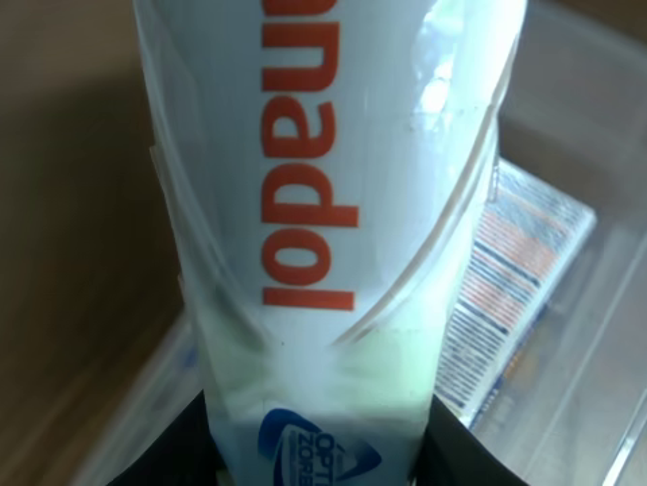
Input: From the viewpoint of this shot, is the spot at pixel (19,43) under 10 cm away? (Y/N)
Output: N
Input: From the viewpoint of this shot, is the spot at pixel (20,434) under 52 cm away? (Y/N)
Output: Y
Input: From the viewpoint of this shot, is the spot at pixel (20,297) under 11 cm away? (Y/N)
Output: N
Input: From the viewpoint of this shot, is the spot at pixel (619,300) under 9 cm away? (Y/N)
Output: N
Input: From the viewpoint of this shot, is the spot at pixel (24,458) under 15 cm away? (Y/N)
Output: N
